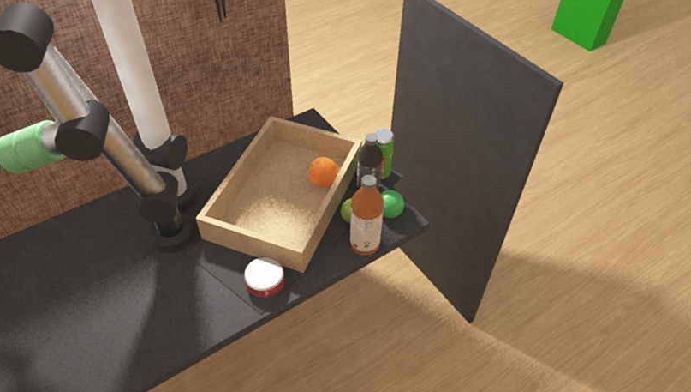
What distance is there between the point at x=257, y=174 and the can @ x=264, y=277? Answer: approximately 0.34m
What's the camera's distance to the ball @ x=392, y=203? Answer: approximately 1.27m
Can you tell me whether the point at x=308, y=234 or the point at x=304, y=167 is closer to the camera? Answer: the point at x=308, y=234
